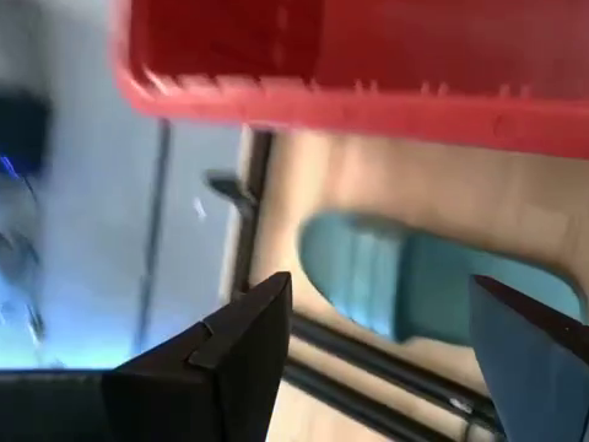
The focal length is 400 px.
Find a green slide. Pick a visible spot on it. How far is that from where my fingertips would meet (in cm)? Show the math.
Where the fingertips would meet: pixel (387, 293), depth ≈ 11.0 cm
Green slide: pixel (389, 271), depth ≈ 34.8 cm
Ahead = object depth - fingertip depth = 34.8 - 11.0 = 23.8 cm
Right of the fingertips ≈ 2.4 cm
Down from the fingertips ≈ 2.3 cm
Total distance = sqrt(ahead^2 + right^2 + down^2) = sqrt(23.8^2 + 2.4^2 + 2.3^2) = 24.0 cm
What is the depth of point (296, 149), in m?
0.435
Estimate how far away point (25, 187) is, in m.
2.640
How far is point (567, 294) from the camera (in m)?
0.288
